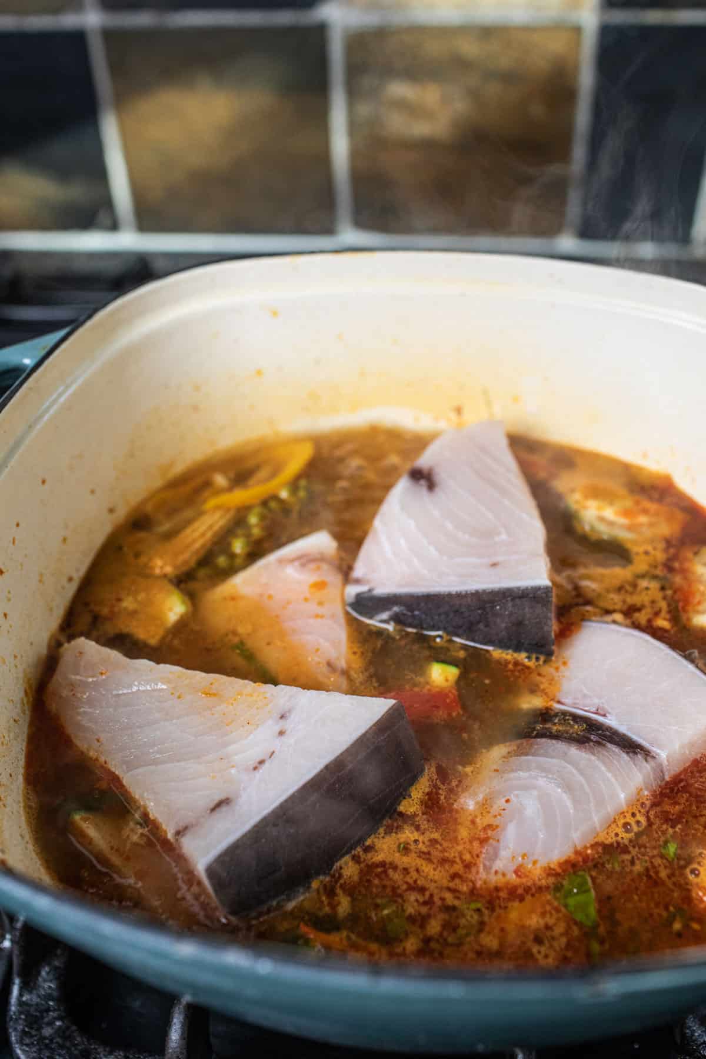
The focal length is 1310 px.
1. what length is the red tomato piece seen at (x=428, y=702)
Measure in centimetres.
2.7 centimeters
